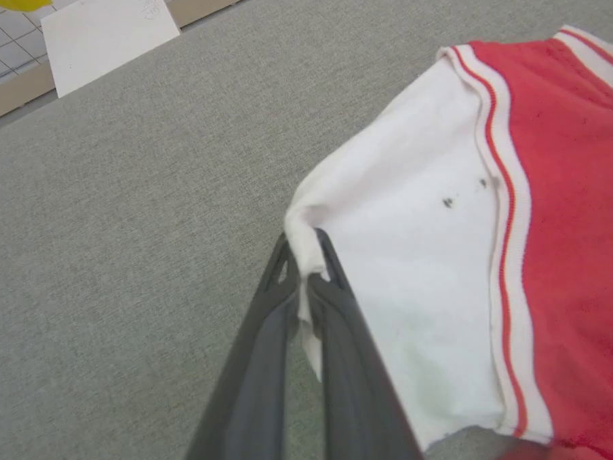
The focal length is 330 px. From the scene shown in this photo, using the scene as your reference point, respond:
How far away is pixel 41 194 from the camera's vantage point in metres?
0.189

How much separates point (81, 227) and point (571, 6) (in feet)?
1.067

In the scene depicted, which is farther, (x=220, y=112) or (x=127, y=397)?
(x=220, y=112)

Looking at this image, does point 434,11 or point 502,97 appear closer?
point 502,97

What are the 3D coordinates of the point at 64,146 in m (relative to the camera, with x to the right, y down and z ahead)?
(-0.153, -0.053, 0.198)

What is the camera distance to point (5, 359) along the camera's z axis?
16.3 centimetres

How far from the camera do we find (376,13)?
210mm

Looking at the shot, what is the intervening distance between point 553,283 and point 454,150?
0.077 metres

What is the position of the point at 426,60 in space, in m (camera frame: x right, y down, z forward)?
(0.071, -0.101, 0.193)

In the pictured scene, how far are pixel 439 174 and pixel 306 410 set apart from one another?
0.125m

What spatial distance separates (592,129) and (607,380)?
0.397ft

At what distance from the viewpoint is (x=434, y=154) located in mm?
165

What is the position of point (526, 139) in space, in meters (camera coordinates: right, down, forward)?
(0.112, -0.046, 0.169)

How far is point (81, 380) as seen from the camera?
0.156 metres

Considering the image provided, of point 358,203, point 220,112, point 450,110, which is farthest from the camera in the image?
point 220,112

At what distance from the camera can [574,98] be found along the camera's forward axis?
0.172m

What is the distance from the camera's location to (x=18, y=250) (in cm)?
17.9

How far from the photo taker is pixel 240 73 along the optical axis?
0.666 feet

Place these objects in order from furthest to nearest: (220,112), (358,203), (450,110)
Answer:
(220,112) → (450,110) → (358,203)

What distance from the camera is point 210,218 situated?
6.82 inches

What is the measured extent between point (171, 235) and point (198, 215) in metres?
0.017

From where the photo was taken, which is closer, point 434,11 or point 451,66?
point 451,66

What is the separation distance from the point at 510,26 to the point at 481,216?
12.9cm
